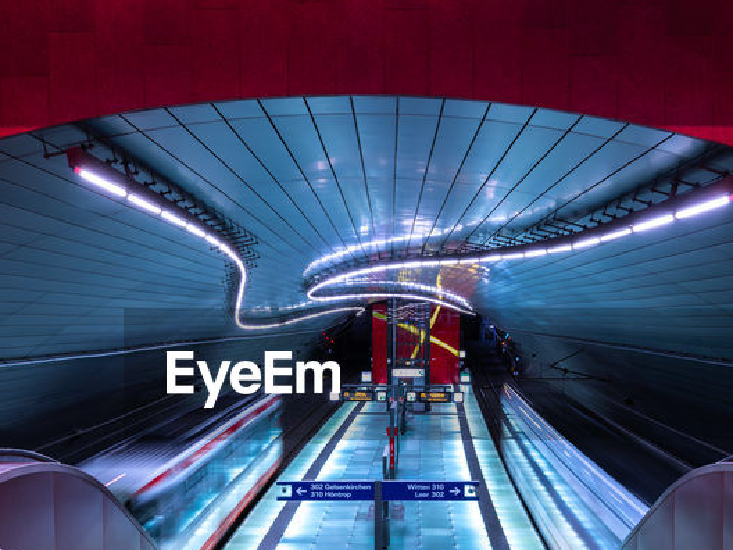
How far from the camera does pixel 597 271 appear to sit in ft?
43.1

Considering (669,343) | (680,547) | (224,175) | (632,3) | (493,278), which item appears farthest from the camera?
(493,278)

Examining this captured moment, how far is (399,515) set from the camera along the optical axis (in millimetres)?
15272

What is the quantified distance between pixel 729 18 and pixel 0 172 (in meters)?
5.92

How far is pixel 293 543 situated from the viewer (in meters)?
14.0

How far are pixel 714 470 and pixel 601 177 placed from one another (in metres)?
5.08

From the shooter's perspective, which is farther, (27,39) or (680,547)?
(27,39)

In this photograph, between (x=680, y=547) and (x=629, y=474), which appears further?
(x=629, y=474)

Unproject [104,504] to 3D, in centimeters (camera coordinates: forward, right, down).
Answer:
(406, -147, 132)

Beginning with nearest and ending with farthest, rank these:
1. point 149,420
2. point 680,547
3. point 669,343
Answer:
point 680,547 < point 669,343 < point 149,420

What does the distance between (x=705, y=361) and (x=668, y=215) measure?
8788mm

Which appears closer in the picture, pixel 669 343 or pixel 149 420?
pixel 669 343

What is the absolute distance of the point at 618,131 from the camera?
20.5ft

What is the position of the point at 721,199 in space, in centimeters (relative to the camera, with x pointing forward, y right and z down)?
(697, 337, -67)

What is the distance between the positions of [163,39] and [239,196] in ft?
13.1

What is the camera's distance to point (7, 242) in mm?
8553

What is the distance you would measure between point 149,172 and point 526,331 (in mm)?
24512

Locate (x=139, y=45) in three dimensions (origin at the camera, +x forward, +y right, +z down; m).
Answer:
(5.69, -1.64, -1.62)

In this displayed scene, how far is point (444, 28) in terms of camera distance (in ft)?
18.4

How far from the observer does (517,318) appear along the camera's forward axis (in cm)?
2737

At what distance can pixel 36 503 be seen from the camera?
3.19 meters

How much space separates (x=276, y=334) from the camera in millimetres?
30608

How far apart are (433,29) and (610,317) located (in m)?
13.3
